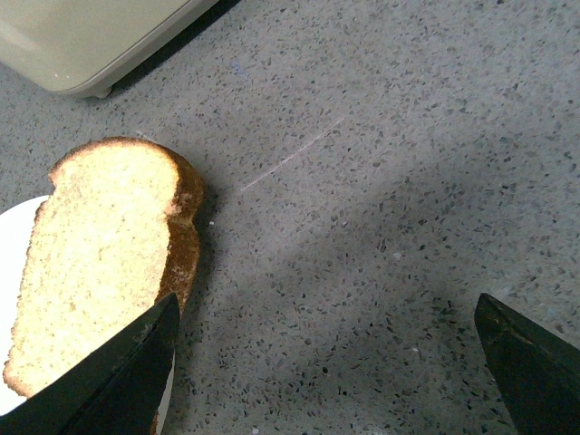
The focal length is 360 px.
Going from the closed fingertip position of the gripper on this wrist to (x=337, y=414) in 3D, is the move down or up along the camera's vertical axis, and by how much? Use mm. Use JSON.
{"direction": "down", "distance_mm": 53}

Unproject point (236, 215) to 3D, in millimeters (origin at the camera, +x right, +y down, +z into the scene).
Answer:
(-27, -3, 181)

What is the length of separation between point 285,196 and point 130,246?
0.242 feet

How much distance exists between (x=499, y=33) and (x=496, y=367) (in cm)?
14.4

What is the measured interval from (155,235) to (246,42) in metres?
0.129

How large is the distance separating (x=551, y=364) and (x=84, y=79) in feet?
0.826

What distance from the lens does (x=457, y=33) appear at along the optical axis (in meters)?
0.165

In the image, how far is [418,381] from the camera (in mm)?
133

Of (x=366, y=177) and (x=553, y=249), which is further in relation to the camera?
(x=366, y=177)

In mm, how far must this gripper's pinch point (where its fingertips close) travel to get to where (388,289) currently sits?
56

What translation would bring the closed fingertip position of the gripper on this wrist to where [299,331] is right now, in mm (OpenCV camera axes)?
(-4, 25, 54)

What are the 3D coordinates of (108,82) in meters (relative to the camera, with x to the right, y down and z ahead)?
(-0.113, -0.087, 0.222)

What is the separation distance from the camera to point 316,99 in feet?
0.601

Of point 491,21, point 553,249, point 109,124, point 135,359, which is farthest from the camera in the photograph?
point 109,124

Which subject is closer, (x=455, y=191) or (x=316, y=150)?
(x=455, y=191)

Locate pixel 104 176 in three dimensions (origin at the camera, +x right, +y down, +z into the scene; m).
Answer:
(-0.091, -0.022, 0.175)

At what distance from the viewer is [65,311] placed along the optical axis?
16.9 centimetres

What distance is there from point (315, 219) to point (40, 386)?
0.147 meters

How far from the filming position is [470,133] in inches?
5.95

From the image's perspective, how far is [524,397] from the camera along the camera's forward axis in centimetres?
8.2

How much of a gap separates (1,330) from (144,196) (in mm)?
138

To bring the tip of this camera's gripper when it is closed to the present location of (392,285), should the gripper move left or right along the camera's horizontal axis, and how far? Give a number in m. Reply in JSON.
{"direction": "right", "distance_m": 0.033}

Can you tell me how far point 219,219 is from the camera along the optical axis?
18.4cm

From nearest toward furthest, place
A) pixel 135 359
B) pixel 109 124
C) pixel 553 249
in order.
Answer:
pixel 135 359 < pixel 553 249 < pixel 109 124

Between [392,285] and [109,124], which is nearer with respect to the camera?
[392,285]

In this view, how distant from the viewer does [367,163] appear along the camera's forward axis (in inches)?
6.46

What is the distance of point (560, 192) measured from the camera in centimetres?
13.4
